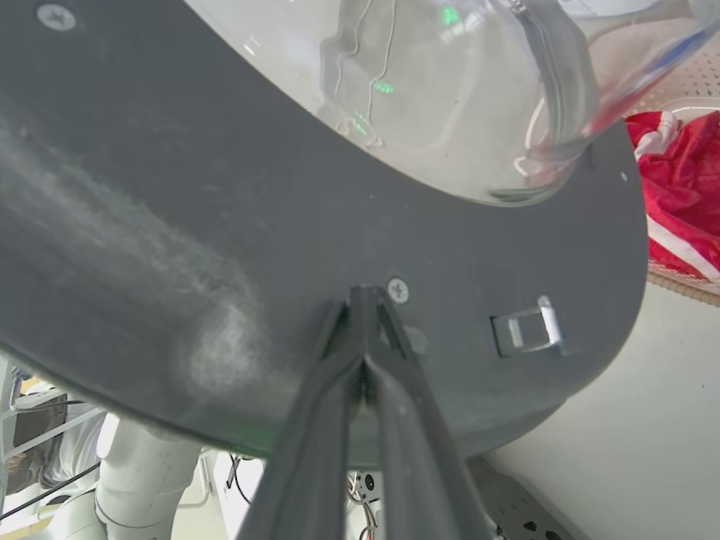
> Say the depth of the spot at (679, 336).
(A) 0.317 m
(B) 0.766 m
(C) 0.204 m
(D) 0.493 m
(D) 0.493 m
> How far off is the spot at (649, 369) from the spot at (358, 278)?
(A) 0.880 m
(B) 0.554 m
(B) 0.554 m
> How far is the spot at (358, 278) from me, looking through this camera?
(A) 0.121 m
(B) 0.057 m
(A) 0.121 m
